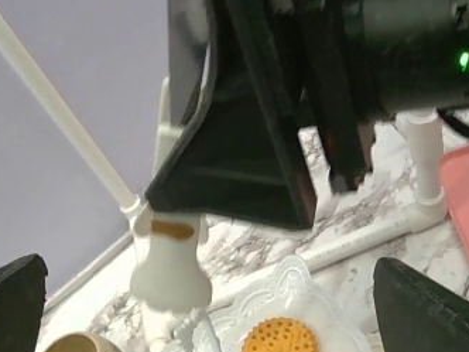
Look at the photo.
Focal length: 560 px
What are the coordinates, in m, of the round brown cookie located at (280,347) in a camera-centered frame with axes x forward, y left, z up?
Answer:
(0.343, -0.029, -0.092)
